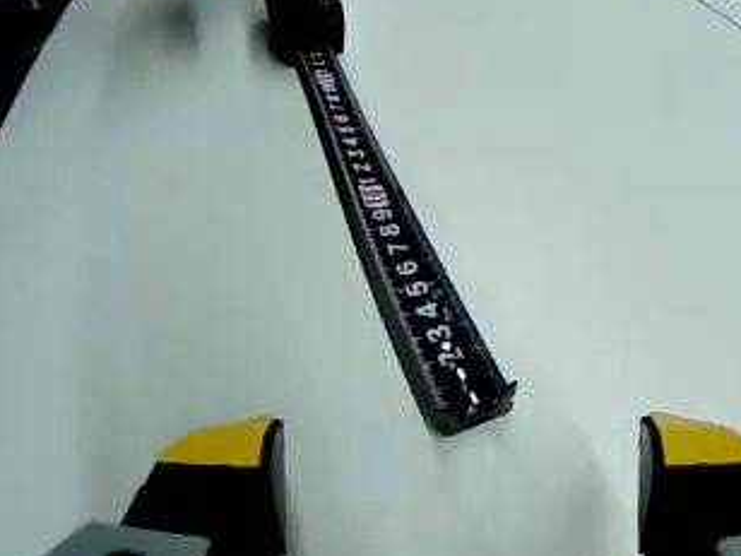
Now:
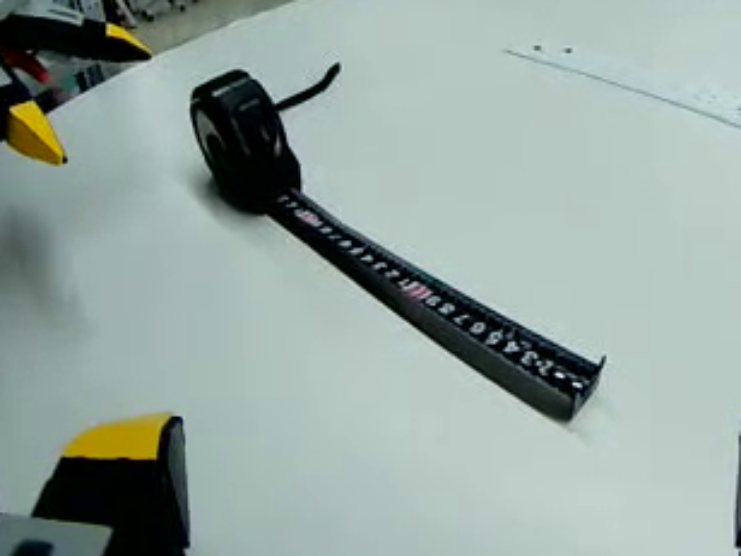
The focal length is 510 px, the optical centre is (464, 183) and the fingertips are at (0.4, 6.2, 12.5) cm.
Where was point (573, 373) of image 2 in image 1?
[475, 380]
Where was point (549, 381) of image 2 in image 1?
[440, 379]
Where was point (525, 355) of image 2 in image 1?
[438, 327]
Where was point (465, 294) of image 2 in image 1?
[419, 221]
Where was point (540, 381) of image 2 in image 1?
[428, 374]
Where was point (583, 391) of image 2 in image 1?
[472, 411]
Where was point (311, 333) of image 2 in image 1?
[254, 204]
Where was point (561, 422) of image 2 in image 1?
[438, 434]
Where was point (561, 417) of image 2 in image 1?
[438, 430]
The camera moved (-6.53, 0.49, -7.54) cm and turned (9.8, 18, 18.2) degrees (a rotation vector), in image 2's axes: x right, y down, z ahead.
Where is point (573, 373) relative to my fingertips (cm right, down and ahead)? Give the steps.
In image 1: (475, 380)
Lens distortion: small
With the camera's turn undone = (475, 380) rotated by (-9.8, -18, -18.2) degrees = (391, 506)
Disparity in x = 391 - 573 = -182 px
Pixels from centre = 391 - 464 = -73 px
Depth = (focal length * move right - pixels from centre * move ahead) / disparity = (510 * (-6.53) - (-73) * (-7.54)) / (-182) = (-3330.3 - 550.42) / (-182) = -3880.72 / (-182) = 21.3 cm
Right of the camera: about 4.8 cm
Down from the camera: about 8.5 cm
Offset = (right, down, depth) - fingertips = (4.8, 8.5, 21.3) - (0.4, 6.2, 12.5) = (4.4, 2.3, 8.8) cm
Is that point where the fingertips would close? no
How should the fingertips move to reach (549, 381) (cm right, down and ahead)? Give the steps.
In image 1: (440, 379)
Lens distortion: small
With the camera's turn undone = (440, 379) rotated by (-9.8, -18, -18.2) degrees = (353, 524)
Disparity in x = 353 - 549 = -196 px
Pixels from centre = 353 - 464 = -111 px
Depth = (focal length * move right - pixels from centre * move ahead) / disparity = (510 * (-6.53) - (-111) * (-7.54)) / (-196) = (-3330.3 - 836.94) / (-196) = -4167.24 / (-196) = 21.3 cm
Right of the camera: about 3.8 cm
Down from the camera: about 8.8 cm
Offset = (right, down, depth) - fingertips = (3.8, 8.8, 21.3) - (0.4, 6.2, 12.5) = (3.4, 2.6, 8.8) cm
Is that point where the fingertips would close? no
